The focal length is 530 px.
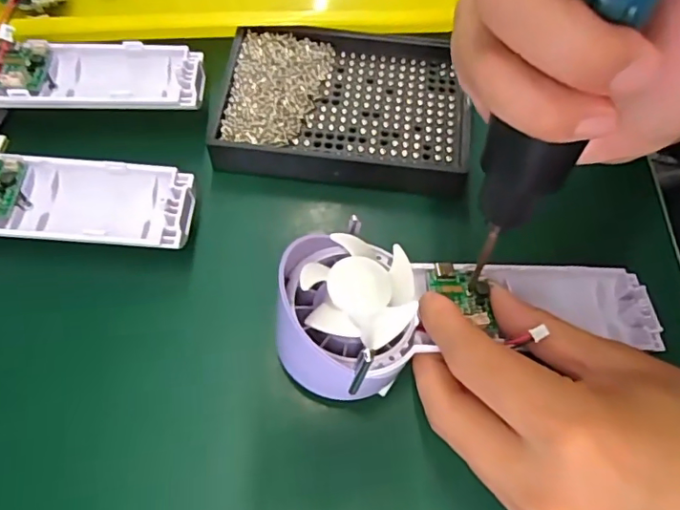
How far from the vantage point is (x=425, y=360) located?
223mm

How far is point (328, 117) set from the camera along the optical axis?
0.295 m

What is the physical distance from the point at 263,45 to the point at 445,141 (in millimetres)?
117

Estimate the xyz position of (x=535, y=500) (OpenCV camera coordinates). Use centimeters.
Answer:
(6.1, 7.7, 16.6)

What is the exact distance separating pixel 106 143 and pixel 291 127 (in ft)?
0.341

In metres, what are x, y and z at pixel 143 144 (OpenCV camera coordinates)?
(-0.109, -0.061, 0.298)

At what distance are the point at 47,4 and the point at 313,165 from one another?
19.5cm

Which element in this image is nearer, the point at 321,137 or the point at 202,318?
the point at 321,137

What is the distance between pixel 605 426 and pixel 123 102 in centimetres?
25.8

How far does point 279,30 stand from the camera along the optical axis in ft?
1.007

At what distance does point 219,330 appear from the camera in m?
0.456

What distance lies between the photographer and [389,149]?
28.7 centimetres

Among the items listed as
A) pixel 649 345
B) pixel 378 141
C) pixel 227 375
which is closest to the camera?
pixel 649 345

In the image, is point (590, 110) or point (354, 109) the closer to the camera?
point (590, 110)

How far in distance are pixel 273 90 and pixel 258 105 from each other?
1.4cm

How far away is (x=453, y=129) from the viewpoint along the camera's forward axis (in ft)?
0.960

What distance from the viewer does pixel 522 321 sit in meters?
0.221

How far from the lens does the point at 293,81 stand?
0.983 feet

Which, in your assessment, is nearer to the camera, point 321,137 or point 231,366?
point 321,137

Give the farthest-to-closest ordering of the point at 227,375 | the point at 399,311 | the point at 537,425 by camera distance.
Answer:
the point at 227,375 → the point at 399,311 → the point at 537,425

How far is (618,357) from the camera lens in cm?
19.4

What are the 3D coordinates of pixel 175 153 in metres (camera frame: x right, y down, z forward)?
(-0.091, -0.056, 0.297)

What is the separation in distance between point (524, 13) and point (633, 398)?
121mm
